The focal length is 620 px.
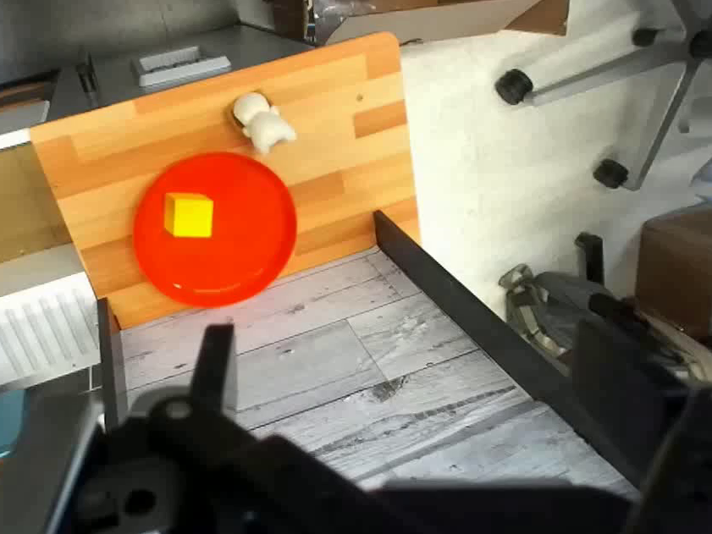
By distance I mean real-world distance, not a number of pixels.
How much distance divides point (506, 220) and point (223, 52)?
0.920 m

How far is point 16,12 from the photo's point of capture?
98.4 centimetres

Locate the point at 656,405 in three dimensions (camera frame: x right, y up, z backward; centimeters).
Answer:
(6.1, -2.8, -13.2)

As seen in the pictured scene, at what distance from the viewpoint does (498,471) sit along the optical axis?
17.66 inches

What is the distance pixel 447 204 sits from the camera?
1431 millimetres

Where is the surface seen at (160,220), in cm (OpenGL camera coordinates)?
(-20.7, 4.9, -64.3)

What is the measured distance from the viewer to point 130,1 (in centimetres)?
104.1

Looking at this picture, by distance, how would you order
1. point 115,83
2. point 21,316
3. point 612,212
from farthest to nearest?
point 612,212
point 115,83
point 21,316

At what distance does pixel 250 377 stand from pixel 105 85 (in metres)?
0.392

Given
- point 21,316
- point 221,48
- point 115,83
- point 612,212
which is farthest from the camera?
point 612,212

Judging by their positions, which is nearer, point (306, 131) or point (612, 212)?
point (306, 131)

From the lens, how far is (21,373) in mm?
659

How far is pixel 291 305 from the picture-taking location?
0.676 meters

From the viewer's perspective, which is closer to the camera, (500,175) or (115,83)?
(115,83)

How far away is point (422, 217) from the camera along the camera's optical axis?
4.667 ft

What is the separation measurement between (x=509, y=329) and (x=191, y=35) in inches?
33.33

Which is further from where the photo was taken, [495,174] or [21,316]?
[495,174]

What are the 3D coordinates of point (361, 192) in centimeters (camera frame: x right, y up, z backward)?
(0.6, 8.5, -71.7)

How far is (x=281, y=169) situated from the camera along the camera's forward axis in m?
0.671

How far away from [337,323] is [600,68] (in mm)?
995

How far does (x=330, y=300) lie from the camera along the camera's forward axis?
2.211 feet

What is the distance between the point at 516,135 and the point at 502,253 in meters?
0.289

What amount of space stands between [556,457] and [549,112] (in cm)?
111.6
